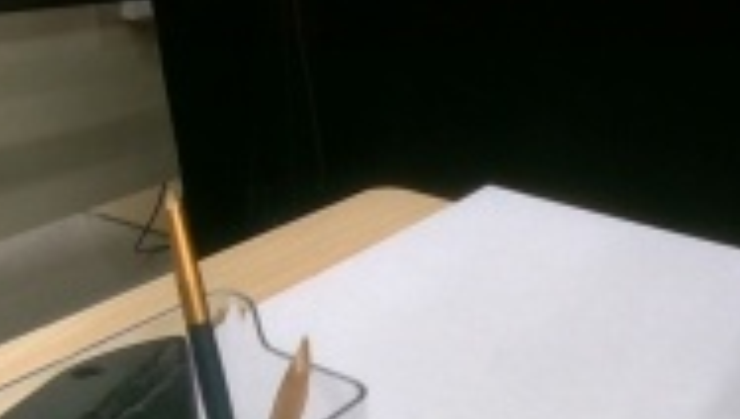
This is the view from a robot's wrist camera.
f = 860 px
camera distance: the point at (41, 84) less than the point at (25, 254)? Yes.
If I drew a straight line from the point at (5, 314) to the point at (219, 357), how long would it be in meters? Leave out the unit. 1.77
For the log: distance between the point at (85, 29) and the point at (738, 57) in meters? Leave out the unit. 1.20
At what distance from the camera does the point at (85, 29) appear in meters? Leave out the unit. 1.76
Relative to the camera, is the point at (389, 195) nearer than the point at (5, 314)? Yes.
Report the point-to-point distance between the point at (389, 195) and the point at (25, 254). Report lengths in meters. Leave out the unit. 1.57
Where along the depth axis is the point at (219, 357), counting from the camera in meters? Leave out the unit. 0.26
